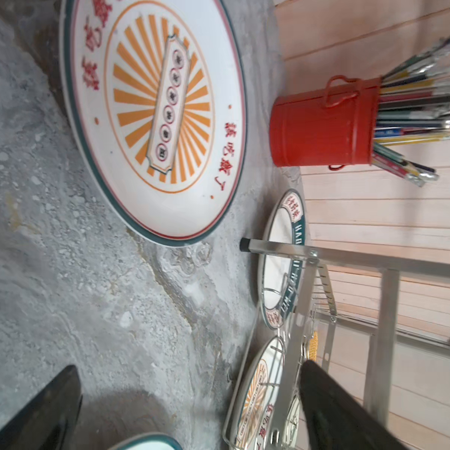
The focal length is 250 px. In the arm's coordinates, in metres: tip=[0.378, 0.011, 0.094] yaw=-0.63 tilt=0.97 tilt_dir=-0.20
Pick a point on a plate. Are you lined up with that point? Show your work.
Plate: pixel (153, 83)
Spot straight below the gripper: (71, 318)
Gap right in the picture ≈ 0.057 m
Gap up in the picture ≈ 0.133 m
Picture right, in the arm's axes = (cos(yaw), sin(yaw)) = (cos(-0.63), sin(-0.63)) = (0.808, -0.589)
Picture up, in the arm's axes = (-sin(yaw), cos(yaw)) = (0.589, 0.808)
Move = gap right × picture right + gap up × picture up = 0.057 × (0.808, -0.589) + 0.133 × (0.589, 0.808) = (0.124, 0.074) m
Goal = tip + move = (0.378, 0.011) + (0.124, 0.074) = (0.502, 0.085) m
Length of the move = √(0.124² + 0.074²) = 0.144 m
Lined up (within 0.02 m)? 0.144 ≥ 0.02, so no
